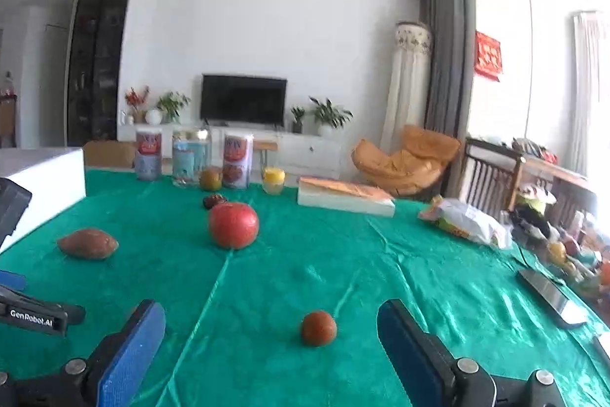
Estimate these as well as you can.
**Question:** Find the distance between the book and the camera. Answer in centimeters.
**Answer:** 60.9 cm

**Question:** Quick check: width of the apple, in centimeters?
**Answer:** 6.8 cm

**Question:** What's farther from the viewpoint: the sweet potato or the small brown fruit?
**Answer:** The sweet potato

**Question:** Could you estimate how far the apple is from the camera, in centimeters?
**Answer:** 39.0 cm

